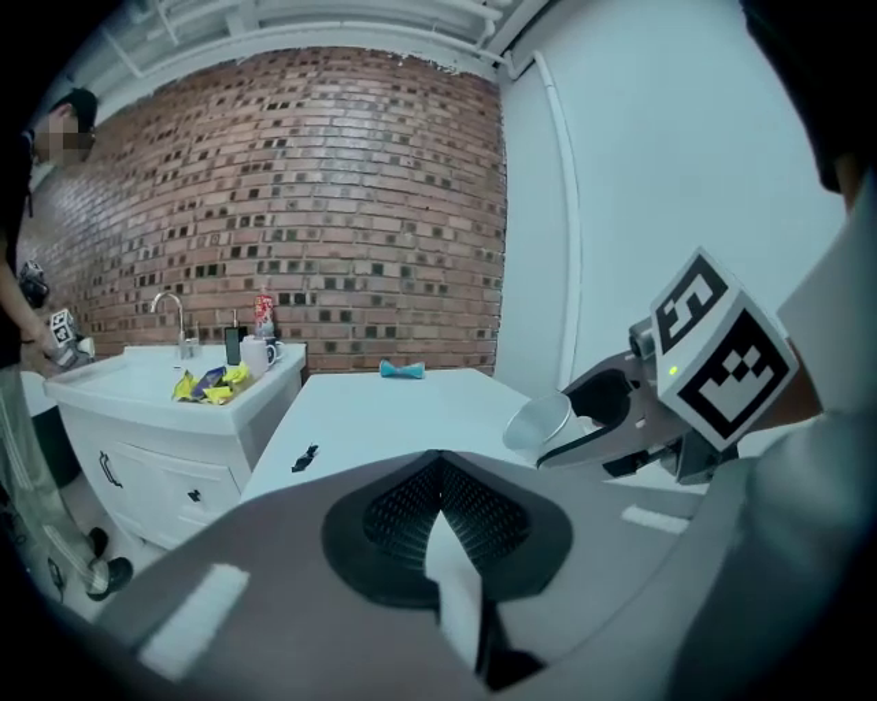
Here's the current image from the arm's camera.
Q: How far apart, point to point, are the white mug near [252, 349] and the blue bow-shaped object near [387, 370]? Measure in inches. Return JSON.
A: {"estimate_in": 16.5}
